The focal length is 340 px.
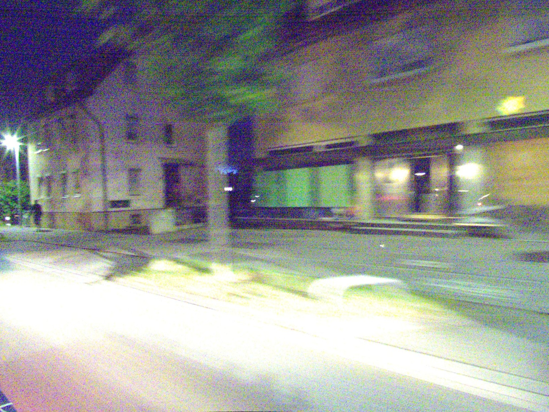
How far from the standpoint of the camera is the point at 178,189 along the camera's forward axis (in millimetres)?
21784

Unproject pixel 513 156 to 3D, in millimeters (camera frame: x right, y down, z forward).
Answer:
(6055, -1230, 9212)

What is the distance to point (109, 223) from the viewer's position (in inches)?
710

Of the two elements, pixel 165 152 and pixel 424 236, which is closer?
pixel 424 236

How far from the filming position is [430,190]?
46.1 ft

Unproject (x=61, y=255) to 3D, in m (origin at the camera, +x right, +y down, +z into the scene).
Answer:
(-6.72, 1.53, 10.32)

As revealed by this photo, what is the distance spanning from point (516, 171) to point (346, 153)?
4.66 meters

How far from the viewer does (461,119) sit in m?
10.4

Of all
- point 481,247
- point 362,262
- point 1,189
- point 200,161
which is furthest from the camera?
point 1,189

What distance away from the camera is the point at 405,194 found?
12610mm

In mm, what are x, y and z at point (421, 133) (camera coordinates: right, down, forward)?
(4676, -2265, 11321)

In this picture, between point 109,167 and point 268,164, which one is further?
point 109,167

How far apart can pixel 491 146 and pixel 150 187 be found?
16.9 m

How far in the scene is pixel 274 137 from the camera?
14363 mm

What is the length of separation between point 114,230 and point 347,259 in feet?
48.5

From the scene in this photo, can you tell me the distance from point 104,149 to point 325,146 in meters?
11.9

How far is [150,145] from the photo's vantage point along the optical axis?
2016 centimetres

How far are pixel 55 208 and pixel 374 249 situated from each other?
773 inches

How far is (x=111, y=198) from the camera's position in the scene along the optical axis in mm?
18164

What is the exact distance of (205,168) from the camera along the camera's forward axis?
23695 mm

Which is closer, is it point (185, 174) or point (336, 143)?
point (336, 143)

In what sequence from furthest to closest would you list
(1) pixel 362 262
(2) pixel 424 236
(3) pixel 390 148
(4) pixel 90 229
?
(4) pixel 90 229 → (3) pixel 390 148 → (2) pixel 424 236 → (1) pixel 362 262

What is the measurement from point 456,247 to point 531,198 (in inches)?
97.7
